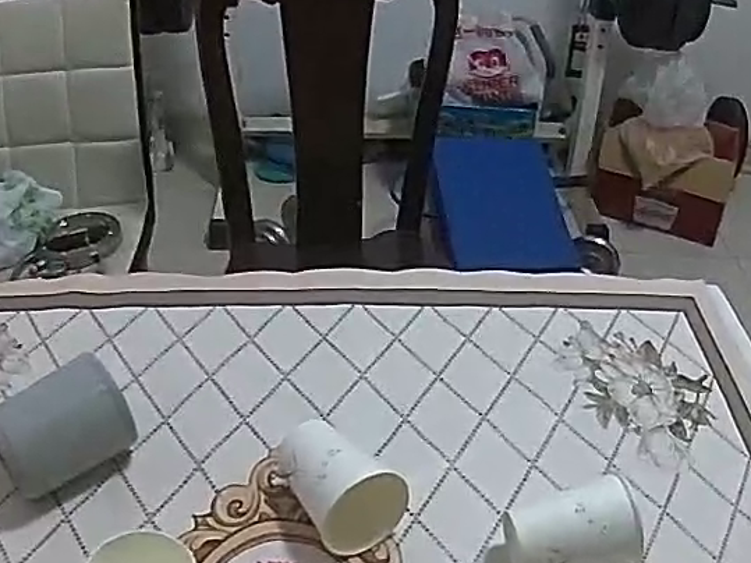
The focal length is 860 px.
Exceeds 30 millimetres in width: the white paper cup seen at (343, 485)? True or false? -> true
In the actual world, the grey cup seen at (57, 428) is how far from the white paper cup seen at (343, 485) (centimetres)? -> 22.0 centimetres
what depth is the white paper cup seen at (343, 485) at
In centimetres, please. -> 58.7 centimetres
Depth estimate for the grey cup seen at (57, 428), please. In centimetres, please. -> 61.6 centimetres
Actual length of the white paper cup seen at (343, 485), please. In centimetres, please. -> 10.3 centimetres
